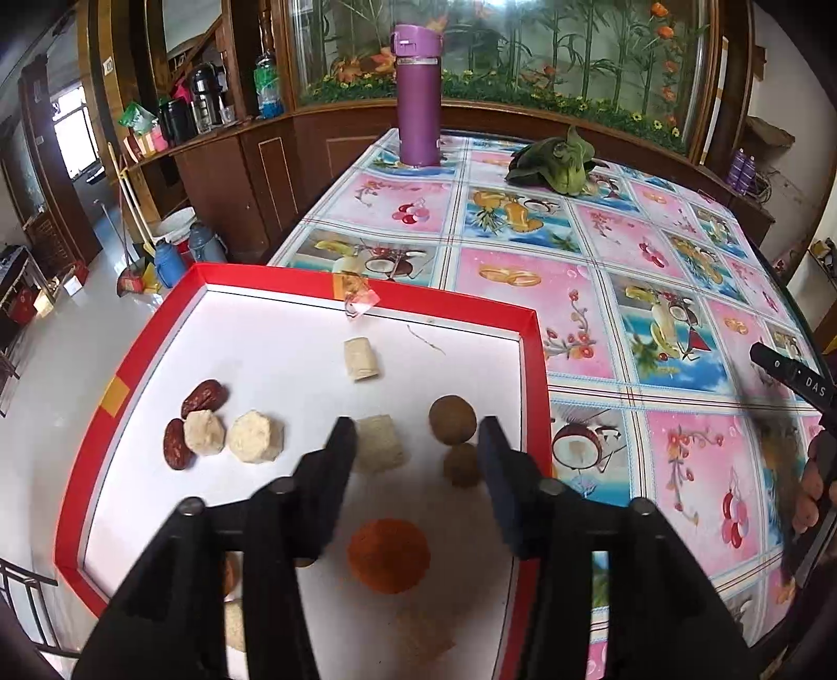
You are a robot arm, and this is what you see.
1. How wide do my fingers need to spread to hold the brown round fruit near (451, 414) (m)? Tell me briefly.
Best guess: 0.023 m.
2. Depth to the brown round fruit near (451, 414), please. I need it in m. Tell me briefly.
About 0.156 m from the camera.
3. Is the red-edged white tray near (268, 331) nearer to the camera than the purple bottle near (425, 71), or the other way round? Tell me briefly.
The closer one is the red-edged white tray.
